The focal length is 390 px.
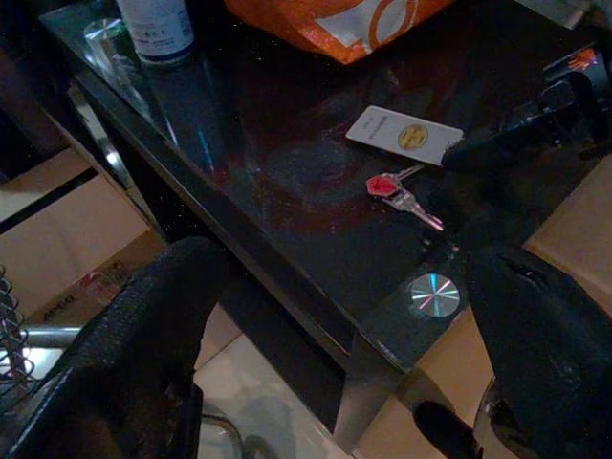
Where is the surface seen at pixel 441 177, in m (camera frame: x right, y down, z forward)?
(0.100, -0.047, 0.294)

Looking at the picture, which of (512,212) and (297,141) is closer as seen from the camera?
(512,212)

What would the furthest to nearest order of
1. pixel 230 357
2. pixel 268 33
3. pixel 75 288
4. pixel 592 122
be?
pixel 230 357, pixel 75 288, pixel 268 33, pixel 592 122

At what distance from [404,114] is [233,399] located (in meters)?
0.701

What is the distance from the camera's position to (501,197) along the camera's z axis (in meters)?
0.282

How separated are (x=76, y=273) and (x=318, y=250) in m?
0.609

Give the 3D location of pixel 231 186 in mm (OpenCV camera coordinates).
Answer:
(-63, -40, 302)

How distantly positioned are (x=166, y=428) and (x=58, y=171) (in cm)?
95.2

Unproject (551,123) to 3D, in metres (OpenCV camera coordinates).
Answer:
(0.135, -0.065, 0.213)

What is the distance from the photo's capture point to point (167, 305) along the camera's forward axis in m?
0.073

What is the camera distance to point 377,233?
10.61 inches

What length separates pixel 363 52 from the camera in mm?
367

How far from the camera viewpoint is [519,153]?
0.773ft

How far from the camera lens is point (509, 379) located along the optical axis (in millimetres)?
77

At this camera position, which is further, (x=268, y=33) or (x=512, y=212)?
(x=268, y=33)

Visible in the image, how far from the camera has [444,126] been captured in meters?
0.318

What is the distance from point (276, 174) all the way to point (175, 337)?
241 mm

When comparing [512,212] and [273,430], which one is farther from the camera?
[273,430]

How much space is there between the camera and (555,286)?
0.072 meters

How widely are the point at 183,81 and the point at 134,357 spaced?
37.8 centimetres

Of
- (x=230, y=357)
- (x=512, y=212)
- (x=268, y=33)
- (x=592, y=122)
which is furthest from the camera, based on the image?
(x=230, y=357)

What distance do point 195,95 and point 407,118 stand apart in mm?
203

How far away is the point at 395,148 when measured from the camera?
1.004ft
